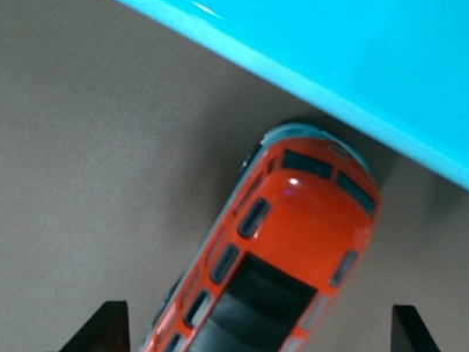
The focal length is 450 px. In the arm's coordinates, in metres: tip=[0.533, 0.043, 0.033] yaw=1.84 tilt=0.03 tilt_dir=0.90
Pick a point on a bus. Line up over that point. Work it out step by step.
Bus: at (269, 271)
Spot straight below the gripper: (263, 314)
Gap right in the picture ≈ 0.002 m
Gap up in the picture ≈ 0.023 m
Picture right, in the arm's axes = (cos(yaw), sin(yaw)) = (cos(1.84), sin(1.84)) = (-0.266, 0.964)
Picture up, in the arm's axes = (-sin(yaw), cos(yaw)) = (-0.964, -0.266)
Move = gap right × picture right + gap up × picture up = 0.002 × (-0.266, 0.964) + 0.023 × (-0.964, -0.266) = (-0.023, -0.004) m
Target = tip + move = (0.533, 0.043) + (-0.023, -0.004) = (0.510, 0.039) m
Length of the move = √((-0.023)² + (-0.004)²) = 0.023 m
Already lined up (within 0.02 m)? 0.023 ≥ 0.02, so no
